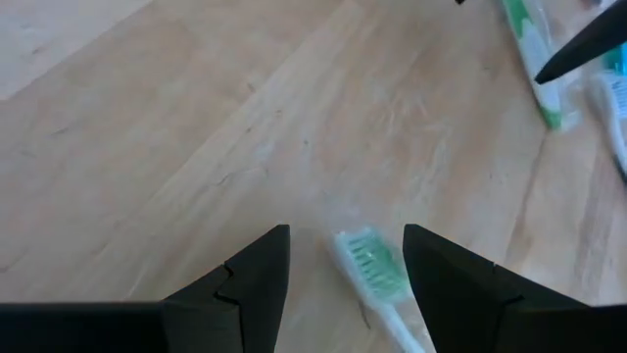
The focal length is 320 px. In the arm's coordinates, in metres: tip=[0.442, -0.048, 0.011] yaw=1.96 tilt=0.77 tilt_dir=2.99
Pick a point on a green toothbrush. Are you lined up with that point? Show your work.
Green toothbrush: pixel (375, 275)
Where the gripper would land, going straight down: (337, 237)
Offset right in the picture ≈ 0.013 m
Offset up in the picture ≈ -0.013 m
Picture right, in the arm's axes = (cos(yaw), sin(yaw)) = (cos(1.96), sin(1.96)) = (-0.379, 0.925)
Picture up, in the arm's axes = (-sin(yaw), cos(yaw)) = (-0.925, -0.379)
Move = offset right × picture right + offset up × picture up = 0.013 × (-0.379, 0.925) + (-0.013) × (-0.925, -0.379) = (0.007, 0.017) m
New position = tip + move = (0.442, -0.048) + (0.007, 0.017) = (0.449, -0.031) m
Length of the move = √(0.007² + 0.017²) = 0.018 m
Lined up (within 0.02 m)? 0.018 < 0.02, so yes
